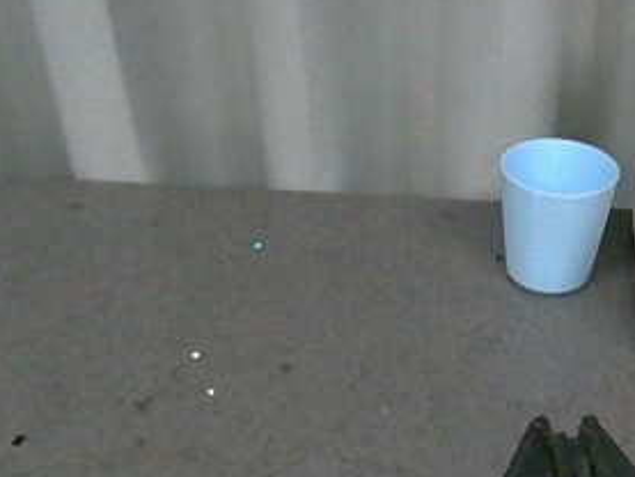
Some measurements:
Operator: what is distance of pixel (528,255) to the camera
Robot: The distance from the camera to pixel (528,255) is 58.9 cm.
Operator: what is distance of pixel (28,317) to the camera
Robot: The distance from the camera to pixel (28,317) is 61.4 cm.
Operator: what is distance of pixel (3,264) to the camera
Robot: The distance from the camera to pixel (3,264) is 67.4 cm.
Operator: what is distance of pixel (560,214) to the camera
Robot: The distance from the camera to pixel (560,214) is 55.9 cm.
Operator: what is distance of pixel (500,246) to the camera
Robot: The distance from the camera to pixel (500,246) is 66.0 cm.
Operator: what is distance of pixel (342,200) to the camera
Robot: The distance from the camera to pixel (342,200) is 73.3 cm.
Operator: At what distance from the camera does pixel (617,308) appear?
Robot: From the lens, pixel (617,308) is about 58.2 cm away.
